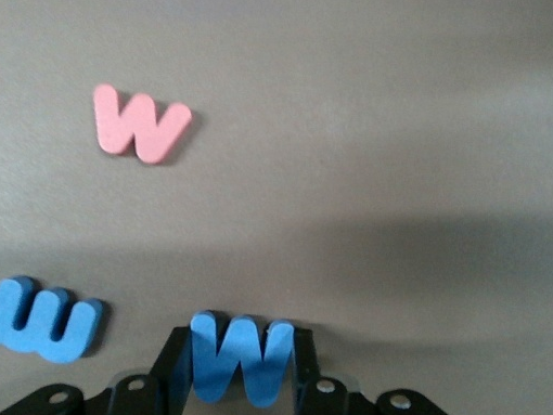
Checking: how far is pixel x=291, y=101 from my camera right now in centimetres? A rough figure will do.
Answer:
I'd estimate 17 cm.
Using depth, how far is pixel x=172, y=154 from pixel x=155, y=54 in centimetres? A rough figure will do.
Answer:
About 4 cm.
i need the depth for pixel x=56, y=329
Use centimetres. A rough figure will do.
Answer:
Close to 15 cm.
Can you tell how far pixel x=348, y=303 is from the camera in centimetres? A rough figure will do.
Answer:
17 cm from the camera.
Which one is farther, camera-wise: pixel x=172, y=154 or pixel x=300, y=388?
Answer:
Pixel x=172, y=154 is deeper.
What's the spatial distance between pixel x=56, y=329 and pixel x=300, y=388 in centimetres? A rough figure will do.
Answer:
Around 9 cm, point to point.
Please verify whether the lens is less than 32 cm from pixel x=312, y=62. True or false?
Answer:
true
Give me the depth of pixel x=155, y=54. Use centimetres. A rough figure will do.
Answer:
I'd estimate 16 cm.
